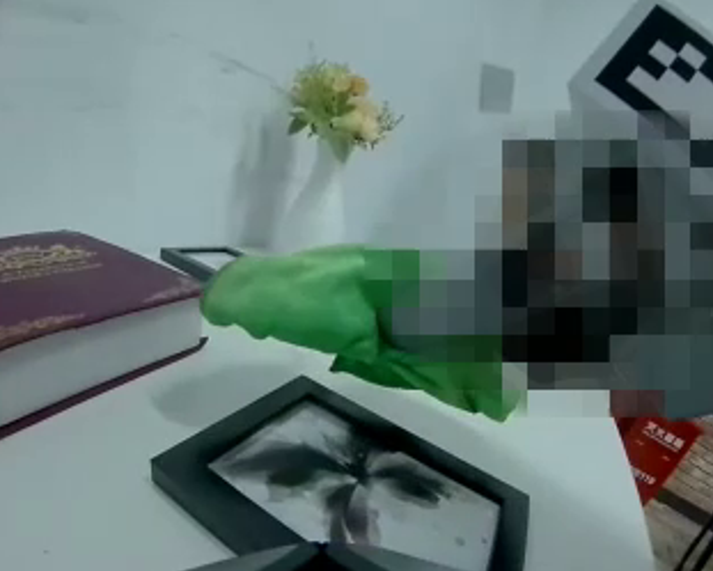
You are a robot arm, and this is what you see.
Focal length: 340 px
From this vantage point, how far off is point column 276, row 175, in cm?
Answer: 63.0cm.
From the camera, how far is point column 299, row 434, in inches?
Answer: 6.3in.
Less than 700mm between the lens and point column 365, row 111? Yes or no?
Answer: Yes.
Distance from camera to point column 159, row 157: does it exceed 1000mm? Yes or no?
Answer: No.
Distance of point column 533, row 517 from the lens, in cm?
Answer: 15.2cm.
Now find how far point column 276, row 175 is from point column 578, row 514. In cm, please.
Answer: 63.7cm.
